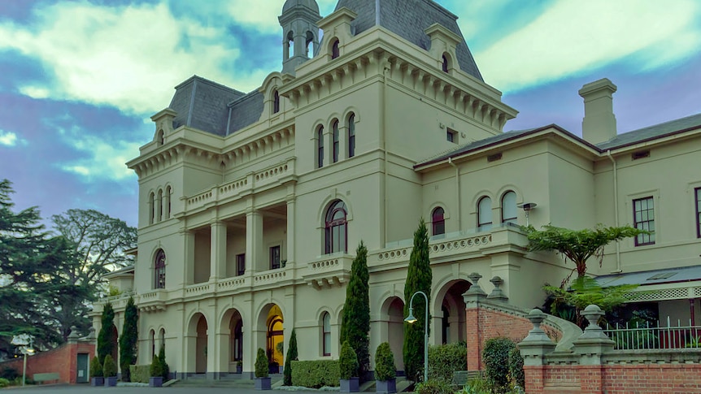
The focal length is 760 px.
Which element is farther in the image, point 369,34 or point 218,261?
point 218,261

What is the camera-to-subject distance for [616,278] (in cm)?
2894

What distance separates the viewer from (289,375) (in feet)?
111

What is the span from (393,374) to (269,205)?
13075 mm

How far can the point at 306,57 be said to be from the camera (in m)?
46.7

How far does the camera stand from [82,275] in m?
71.8

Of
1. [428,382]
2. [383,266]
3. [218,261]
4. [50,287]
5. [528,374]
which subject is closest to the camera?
[528,374]

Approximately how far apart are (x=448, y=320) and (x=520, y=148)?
7584mm

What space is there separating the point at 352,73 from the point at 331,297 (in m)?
10.0

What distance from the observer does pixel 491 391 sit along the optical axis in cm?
2155

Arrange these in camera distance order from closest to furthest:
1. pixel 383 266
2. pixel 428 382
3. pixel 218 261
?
pixel 428 382
pixel 383 266
pixel 218 261

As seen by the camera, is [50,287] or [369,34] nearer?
[369,34]

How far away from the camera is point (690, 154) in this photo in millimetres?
29047

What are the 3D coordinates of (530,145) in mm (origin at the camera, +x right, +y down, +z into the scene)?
(7112, -2055, 30203)

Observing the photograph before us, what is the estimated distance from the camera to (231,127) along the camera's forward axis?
46844mm

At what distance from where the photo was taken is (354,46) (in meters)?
34.6

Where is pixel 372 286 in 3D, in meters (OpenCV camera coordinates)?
(0.92, 3.67, 31.42)

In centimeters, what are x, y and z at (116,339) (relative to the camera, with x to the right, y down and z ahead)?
(-1474, 902, 4822)

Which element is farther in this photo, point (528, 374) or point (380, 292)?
point (380, 292)

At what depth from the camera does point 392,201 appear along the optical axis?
32.8 m

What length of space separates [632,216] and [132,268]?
3959cm

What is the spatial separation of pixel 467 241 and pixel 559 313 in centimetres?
412

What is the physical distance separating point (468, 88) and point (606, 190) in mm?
8734
